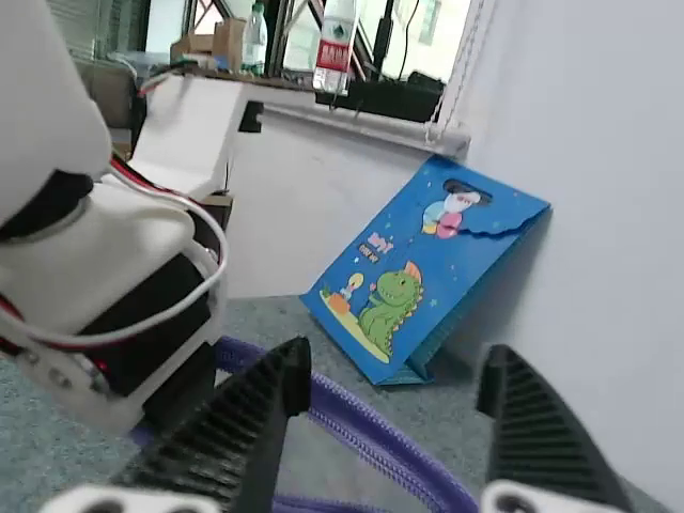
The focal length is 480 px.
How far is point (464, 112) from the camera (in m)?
0.591
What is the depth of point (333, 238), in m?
0.787
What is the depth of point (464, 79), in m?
0.592
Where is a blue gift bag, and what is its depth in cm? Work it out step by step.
Location: (392, 294)
Edges: (349, 355), (506, 185)
Apparent span = sqrt((506 - 349)**2 + (355 - 185)**2) = 231 px
Physical span ~ 25.3 cm
Distance from the camera = focal length * physical span / apparent span = 480 * 25.3 / 231 = 52.6 cm
